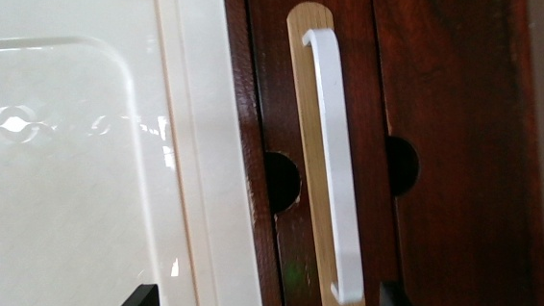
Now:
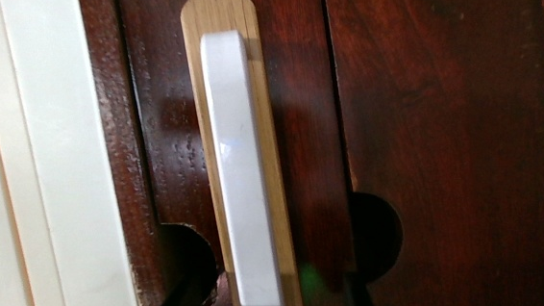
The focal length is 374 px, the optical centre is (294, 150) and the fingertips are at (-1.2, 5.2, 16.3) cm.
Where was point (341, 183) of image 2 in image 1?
[381, 130]
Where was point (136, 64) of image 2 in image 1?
[257, 48]
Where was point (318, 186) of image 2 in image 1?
[367, 131]
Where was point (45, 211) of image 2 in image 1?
[195, 139]
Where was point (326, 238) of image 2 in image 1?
[370, 165]
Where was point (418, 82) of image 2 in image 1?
[431, 67]
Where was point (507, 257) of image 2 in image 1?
[487, 186]
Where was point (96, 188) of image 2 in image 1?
[227, 125]
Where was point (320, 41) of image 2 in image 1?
[370, 39]
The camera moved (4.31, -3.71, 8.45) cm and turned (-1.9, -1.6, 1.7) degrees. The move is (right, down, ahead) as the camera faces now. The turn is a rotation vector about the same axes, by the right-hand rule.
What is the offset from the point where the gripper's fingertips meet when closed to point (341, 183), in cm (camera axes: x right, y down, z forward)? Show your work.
Match in image 1: (381, 130)
Lens distortion: small
Corrected for the turn = (381, 130) rotated by (1.9, 1.6, -1.7) degrees = (391, 115)
Parallax in y = 115 - 183 = -68 px
Pixels from centre = 115 - 150 = -35 px
Depth = (focal length * move down - pixels from centre * move ahead) / parallax = (374 * (-3.71) - (-35) * 8.45) / (-68) = (-1387.54 - (-295.75)) / (-68) = -1091.79 / (-68) = 16.1 cm
Right of the camera = (x - centre x) * depth / focal length = (341 - 294) * 16.1 / 374 = 2.0 cm
Down from the camera = (y - centre y) * depth / focal length = (183 - 150) * 16.1 / 374 = 1.4 cm
From the fingertips = (right, down, depth) - fingertips = (2.0, 1.4, 16.1) - (-1.2, 5.2, 16.3) = (3.2, -3.8, -0.2) cm
Would the fingertips close on that exact spot? no
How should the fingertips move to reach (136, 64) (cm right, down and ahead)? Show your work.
Match in image 1: (257, 48)
Lens distortion: small
Corrected for the turn = (257, 48) rotated by (1.9, 1.6, -1.7) degrees = (264, 36)
Parallax in x = 264 - 136 = 128 px
Pixels from centre = 264 - 294 = -30 px
Depth = (focal length * move right - pixels from centre * move ahead) / parallax = (374 * 4.31 - (-30) * 8.45) / 128 = (1611.94 - (-253.5)) / 128 = 1865.44 / 128 = 14.6 cm
Right of the camera = (x - centre x) * depth / focal length = (136 - 294) * 14.6 / 374 = -6.2 cm
Down from the camera = (y - centre y) * depth / focal length = (64 - 150) * 14.6 / 374 = -3.4 cm
From the fingertips = (right, down, depth) - fingertips = (-6.2, -3.4, 14.6) - (-1.2, 5.2, 16.3) = (-5.0, -8.6, -1.7) cm
Would the fingertips close on that exact spot? no
